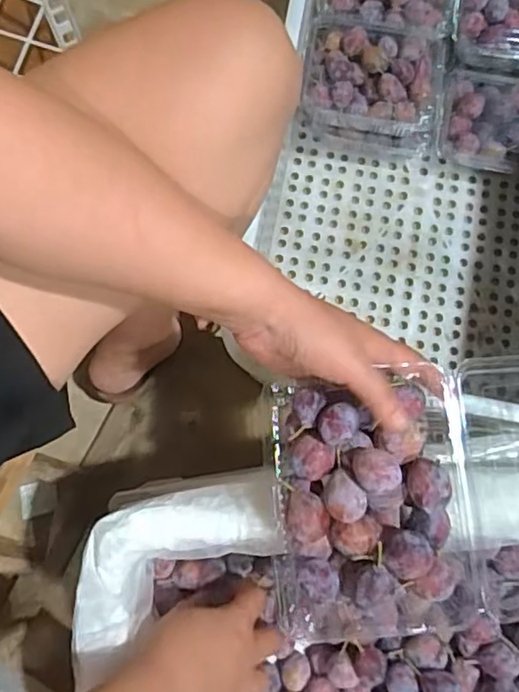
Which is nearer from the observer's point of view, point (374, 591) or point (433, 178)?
point (374, 591)

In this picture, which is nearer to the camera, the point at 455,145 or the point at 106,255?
the point at 106,255

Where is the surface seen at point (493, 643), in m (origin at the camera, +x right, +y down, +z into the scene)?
(0.192, 0.240, 0.518)

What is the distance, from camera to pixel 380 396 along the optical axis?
38.7cm

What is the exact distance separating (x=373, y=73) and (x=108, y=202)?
512 mm

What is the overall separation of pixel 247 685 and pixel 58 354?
298 millimetres

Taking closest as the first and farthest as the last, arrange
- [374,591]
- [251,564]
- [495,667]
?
[374,591]
[495,667]
[251,564]

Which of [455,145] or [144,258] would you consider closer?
[144,258]

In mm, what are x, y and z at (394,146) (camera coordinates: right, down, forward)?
(180, -269, 767)

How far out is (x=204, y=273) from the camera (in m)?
0.351

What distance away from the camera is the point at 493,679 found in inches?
20.35

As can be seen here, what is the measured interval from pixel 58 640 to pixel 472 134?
0.821 meters

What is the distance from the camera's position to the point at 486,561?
20.93 inches

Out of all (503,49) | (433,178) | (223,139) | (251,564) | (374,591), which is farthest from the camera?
(433,178)

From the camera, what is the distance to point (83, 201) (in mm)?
300

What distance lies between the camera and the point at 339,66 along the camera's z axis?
26.87 inches

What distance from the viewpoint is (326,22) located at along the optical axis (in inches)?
27.85

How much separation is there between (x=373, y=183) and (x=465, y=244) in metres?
0.152

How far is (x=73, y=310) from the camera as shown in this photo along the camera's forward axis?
1.352 ft

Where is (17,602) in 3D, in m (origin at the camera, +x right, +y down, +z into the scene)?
(-0.282, 0.294, 0.747)

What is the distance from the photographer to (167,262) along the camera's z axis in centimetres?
33.9

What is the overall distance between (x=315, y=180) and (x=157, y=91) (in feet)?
1.653

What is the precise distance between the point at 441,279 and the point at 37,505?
598 millimetres
